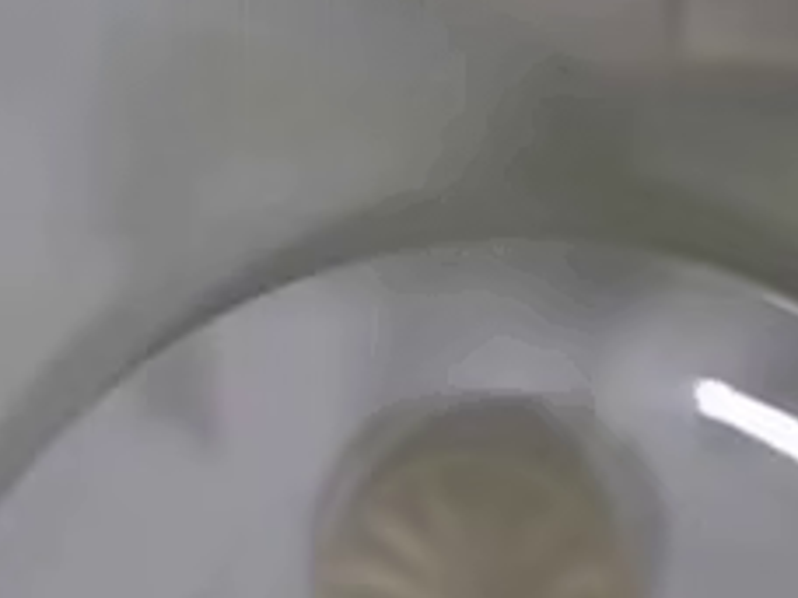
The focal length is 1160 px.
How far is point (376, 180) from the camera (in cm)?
30.2
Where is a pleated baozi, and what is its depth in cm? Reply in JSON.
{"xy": [477, 585], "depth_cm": 25.6}
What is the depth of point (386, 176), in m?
0.30
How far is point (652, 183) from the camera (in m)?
0.30
